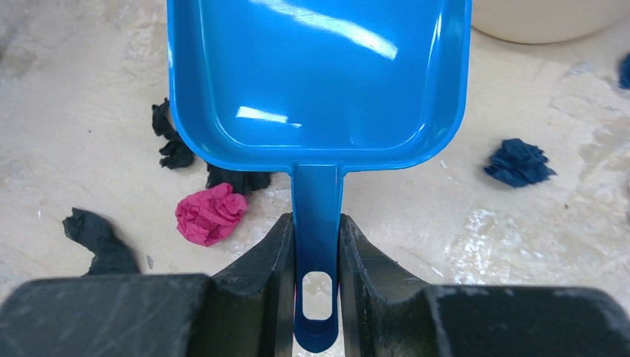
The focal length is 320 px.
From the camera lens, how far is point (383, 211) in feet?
0.999

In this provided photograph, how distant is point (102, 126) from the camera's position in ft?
1.194

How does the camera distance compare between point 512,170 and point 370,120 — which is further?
point 512,170

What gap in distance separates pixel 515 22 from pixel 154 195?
0.391 m

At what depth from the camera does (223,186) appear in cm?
29.9

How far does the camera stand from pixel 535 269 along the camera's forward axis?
277 mm

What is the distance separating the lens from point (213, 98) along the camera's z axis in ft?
0.458

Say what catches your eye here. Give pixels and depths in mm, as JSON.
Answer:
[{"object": "blue dustpan", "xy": [319, 82], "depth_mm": 137}]

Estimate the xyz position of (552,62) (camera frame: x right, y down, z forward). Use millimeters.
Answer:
(226, -117, 311)

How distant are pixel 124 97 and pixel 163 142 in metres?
0.079

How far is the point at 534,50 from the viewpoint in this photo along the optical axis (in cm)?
31.6

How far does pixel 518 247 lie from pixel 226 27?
0.288 meters

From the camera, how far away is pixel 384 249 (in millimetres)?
298

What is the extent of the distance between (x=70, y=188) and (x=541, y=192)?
0.481 metres

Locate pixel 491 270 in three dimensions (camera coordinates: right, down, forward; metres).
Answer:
(0.150, 0.077, 0.282)

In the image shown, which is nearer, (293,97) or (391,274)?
(391,274)

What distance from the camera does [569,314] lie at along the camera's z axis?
32 mm

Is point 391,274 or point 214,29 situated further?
point 214,29
